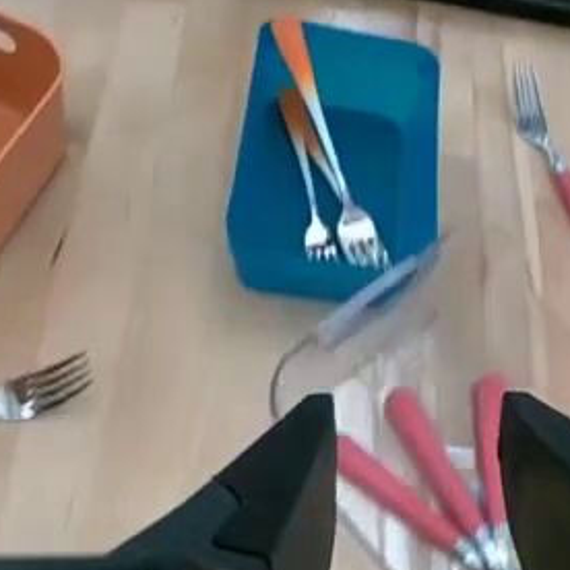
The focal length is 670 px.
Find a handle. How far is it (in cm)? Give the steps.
Pixel: (403, 409)
Edges: (393, 391), (472, 531)
Span in pixels = √((472 − 393)² + (531 − 391)²) = 161 px
Actual span ≈ 9.6 cm
Depth = focal length × actual span ÷ span in pixels = 670 × 9.6 ÷ 161 = 40.0 cm
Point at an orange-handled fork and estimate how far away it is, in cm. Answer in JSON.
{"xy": [32, 393], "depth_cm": 38.9}
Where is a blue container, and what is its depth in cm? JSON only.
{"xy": [376, 73], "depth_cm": 48.7}
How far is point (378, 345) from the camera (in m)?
0.445
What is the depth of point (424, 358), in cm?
44.7
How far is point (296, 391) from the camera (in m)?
0.421
